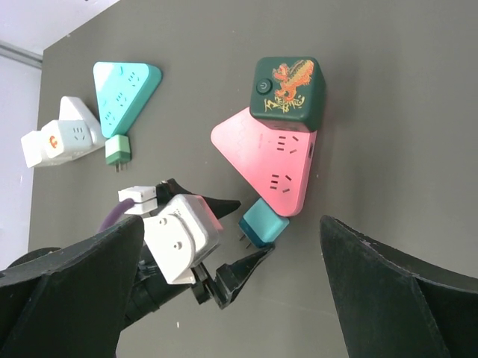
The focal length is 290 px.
Q1. Without any mirroring error, which side of the gripper does the pink power strip show up on in the camera image, left or right?
A1. Right.

Q2. A graduated filter darkens the photo progressively toward its bottom edge. Which of the pink power strip or the plug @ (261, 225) gets darkened more?
A2. The plug.

Q3. Which direction in the camera image, left or right, would you advise sending the gripper so it ends up nearer the pink power strip?
A3. Right.

